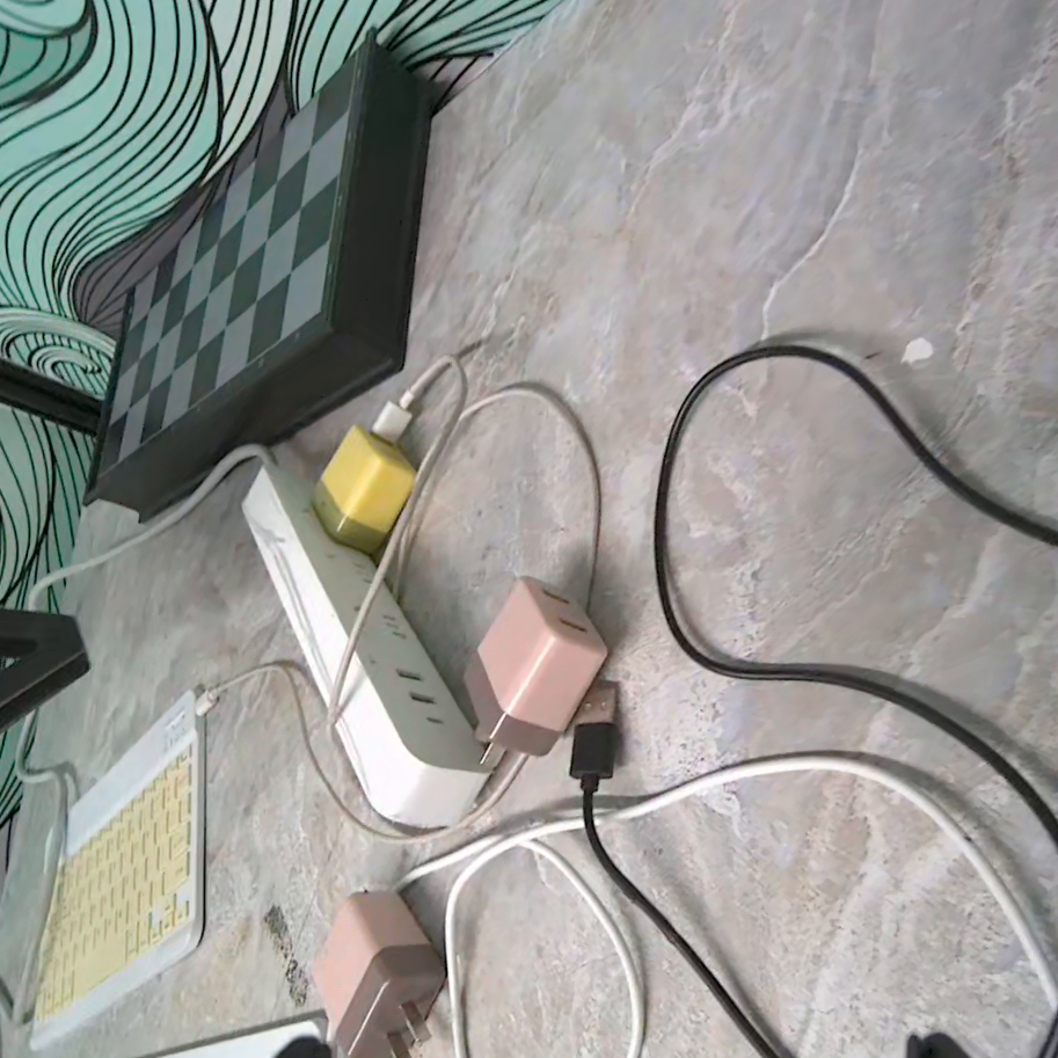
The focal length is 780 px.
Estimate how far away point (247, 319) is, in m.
0.463
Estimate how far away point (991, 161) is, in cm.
21.9
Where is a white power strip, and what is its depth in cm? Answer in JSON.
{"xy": [414, 750], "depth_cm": 27.2}
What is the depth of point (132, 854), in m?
0.503
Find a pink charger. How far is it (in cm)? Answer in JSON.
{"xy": [538, 658], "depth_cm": 25.6}
